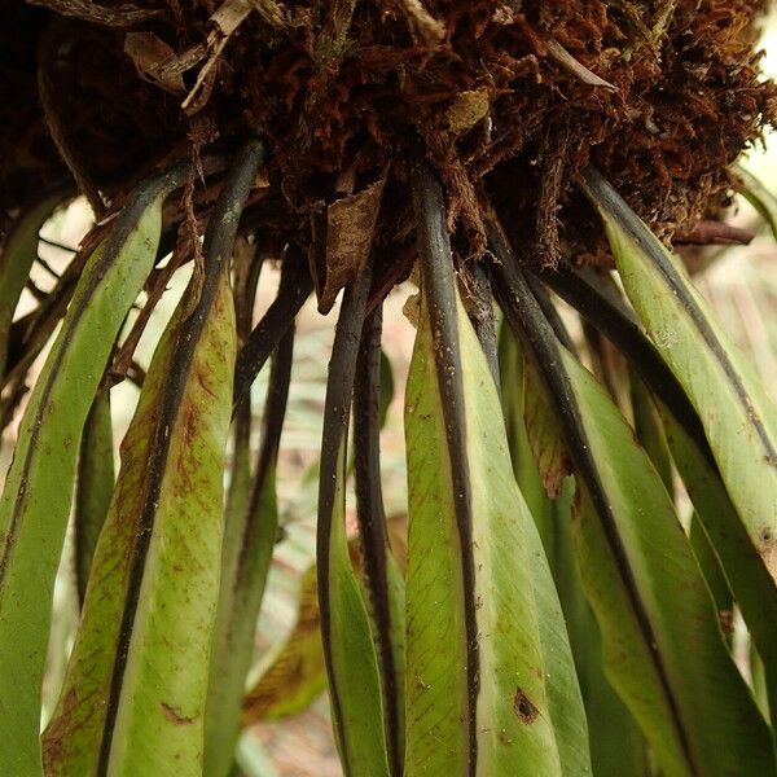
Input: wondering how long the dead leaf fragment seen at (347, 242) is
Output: Around 0.045 meters
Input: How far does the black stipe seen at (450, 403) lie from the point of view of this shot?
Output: Around 0.419 meters
